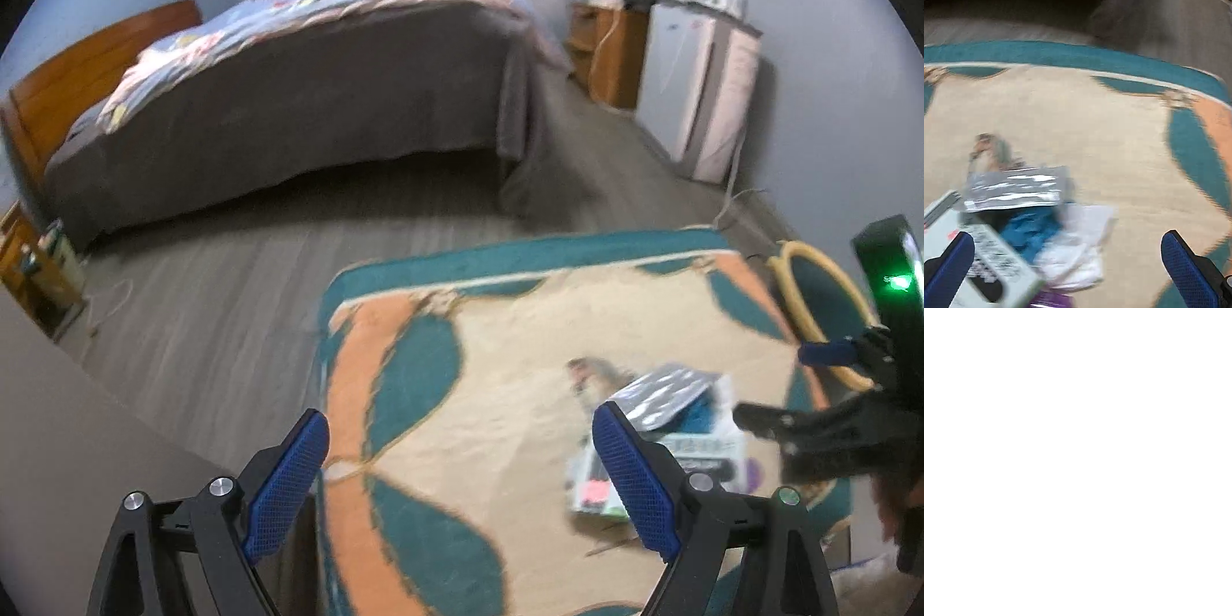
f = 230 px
Camera-wise, the pale green box at <980, 275> or the teal crumpled wrapper at <1033, 230>, which is closer?
a: the teal crumpled wrapper b: the pale green box
Answer: b: the pale green box
What's the camera depth reading for the silver foil pouch at <1014, 188>?
a: 1.590 meters b: 0.180 meters c: 0.373 meters d: 0.770 meters
Answer: b: 0.180 meters
Camera distance of the patterned rug at <1071, 120>?
a: 0.152 meters b: 0.249 meters
Answer: b: 0.249 meters
Between the silver foil pouch at <1014, 188> and the patterned rug at <1071, 120>, what's the distance?
a: 0.034 meters b: 0.059 meters c: 0.103 meters
Answer: c: 0.103 meters
Which object lies further away from the lens, the spot at pixel <1080, 240> or the spot at pixel <1224, 81>?
a: the spot at pixel <1224, 81> b: the spot at pixel <1080, 240>
Answer: a: the spot at pixel <1224, 81>
What is the distance between the camera and the spot at pixel <1076, 227>?
a: 0.296 meters b: 0.741 meters c: 0.469 meters d: 0.188 meters
Answer: d: 0.188 meters
Could you estimate how far the spot at pixel <1053, 251> is from the camera?
a: 0.175 meters b: 0.110 meters
Answer: a: 0.175 meters
